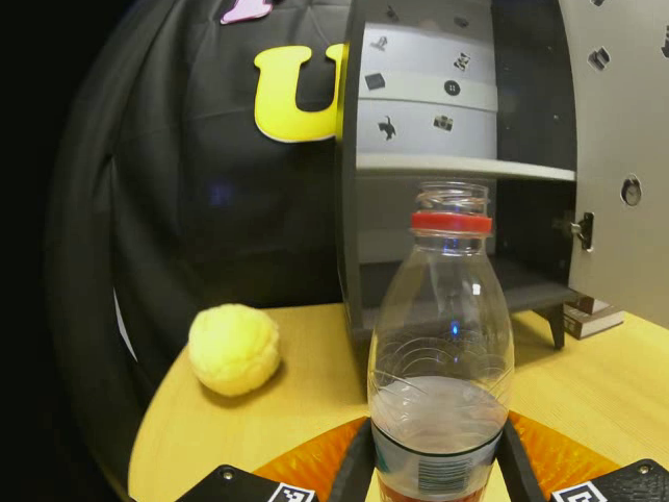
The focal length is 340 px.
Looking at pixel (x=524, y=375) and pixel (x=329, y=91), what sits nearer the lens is pixel (x=524, y=375).
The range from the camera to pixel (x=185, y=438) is 33.4 centimetres.
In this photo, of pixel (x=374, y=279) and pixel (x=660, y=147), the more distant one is pixel (x=374, y=279).
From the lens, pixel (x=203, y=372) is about 40.3 centimetres away.
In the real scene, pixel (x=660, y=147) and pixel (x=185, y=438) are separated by 71.8 centimetres, point to point.
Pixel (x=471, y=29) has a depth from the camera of 56.4 centimetres.
